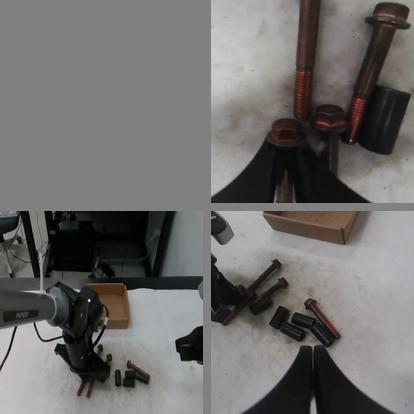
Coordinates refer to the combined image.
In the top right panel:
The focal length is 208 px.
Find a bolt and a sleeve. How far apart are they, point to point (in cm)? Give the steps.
Bolt: at (286, 132), depth ≈ 10.3 cm
Sleeve: at (385, 120), depth ≈ 10.4 cm
Gap in the image plane ≈ 5.0 cm
Depth gap = 10.4 - 10.3 = 0.1 cm
Straight-line distance = √(gap in the image plane² + depth gap²) = √(5.0² + 0.1²) = 5.0 cm
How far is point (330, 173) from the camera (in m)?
0.08
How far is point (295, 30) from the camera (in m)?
0.11
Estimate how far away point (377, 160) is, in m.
0.12
